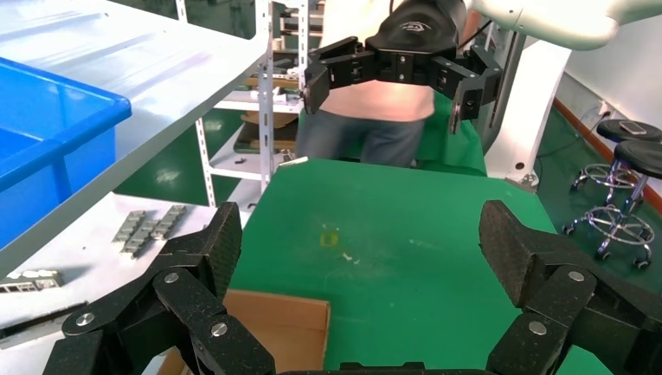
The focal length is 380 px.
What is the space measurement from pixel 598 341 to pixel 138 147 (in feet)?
1.310

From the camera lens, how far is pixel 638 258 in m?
1.850

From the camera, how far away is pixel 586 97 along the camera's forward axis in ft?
9.863

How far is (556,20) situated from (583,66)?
126.74 inches

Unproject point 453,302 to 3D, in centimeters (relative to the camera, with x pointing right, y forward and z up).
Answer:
(19.0, 58.2, -17.9)

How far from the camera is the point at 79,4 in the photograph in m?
0.726

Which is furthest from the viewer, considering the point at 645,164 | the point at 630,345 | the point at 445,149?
the point at 645,164

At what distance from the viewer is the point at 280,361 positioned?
1.626 feet

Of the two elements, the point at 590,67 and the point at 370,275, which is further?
the point at 590,67

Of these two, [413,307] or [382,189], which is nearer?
[413,307]

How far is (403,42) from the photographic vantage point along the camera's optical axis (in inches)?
12.23

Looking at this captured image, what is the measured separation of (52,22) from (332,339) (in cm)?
68.4

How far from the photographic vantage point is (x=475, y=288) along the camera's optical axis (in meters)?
0.605

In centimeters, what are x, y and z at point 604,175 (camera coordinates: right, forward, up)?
(180.4, 245.0, 8.0)

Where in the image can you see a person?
[372,122]

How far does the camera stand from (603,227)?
6.672ft

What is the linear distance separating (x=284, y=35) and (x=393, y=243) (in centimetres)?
205.7

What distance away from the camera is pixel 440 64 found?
288 mm
